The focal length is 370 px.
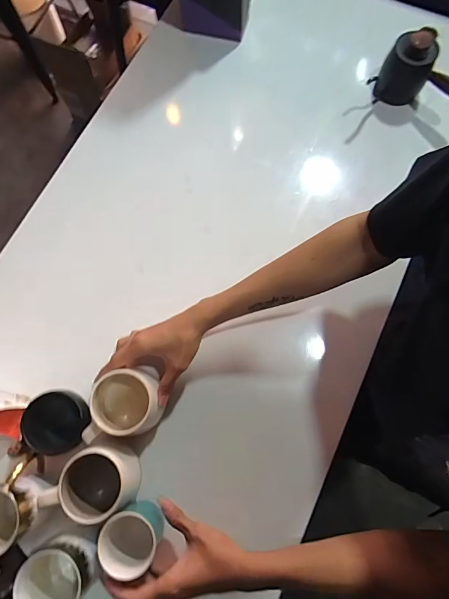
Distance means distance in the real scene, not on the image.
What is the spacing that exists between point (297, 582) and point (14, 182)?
6.043 feet

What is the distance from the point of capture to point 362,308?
1.747 feet

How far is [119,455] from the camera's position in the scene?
0.457 metres

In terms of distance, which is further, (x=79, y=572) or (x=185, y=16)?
(x=185, y=16)

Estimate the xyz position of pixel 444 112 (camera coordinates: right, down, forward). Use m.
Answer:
(0.360, -0.305, 0.607)

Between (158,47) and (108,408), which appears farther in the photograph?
(158,47)

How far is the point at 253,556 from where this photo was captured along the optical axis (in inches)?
16.07

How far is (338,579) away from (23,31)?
1974 mm

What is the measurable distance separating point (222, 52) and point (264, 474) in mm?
722

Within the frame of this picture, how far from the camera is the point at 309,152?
61.8cm

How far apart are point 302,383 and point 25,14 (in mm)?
1842

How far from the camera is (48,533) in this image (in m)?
0.492

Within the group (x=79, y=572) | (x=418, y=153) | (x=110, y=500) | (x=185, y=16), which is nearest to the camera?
(x=79, y=572)

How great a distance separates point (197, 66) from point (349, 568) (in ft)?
2.592

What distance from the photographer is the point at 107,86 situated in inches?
54.86

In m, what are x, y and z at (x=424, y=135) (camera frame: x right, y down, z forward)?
(0.328, -0.268, 0.607)

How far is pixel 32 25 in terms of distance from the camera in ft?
5.025

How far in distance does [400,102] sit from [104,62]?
3.789 feet

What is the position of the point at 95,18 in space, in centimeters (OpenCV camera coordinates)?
(-51.4, -112.4, 148.8)

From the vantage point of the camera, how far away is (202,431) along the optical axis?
507 mm

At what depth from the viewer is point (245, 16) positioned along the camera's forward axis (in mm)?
663

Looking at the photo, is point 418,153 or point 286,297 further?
point 418,153

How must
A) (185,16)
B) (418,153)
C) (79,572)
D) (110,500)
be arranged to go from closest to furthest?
(79,572) < (110,500) < (418,153) < (185,16)
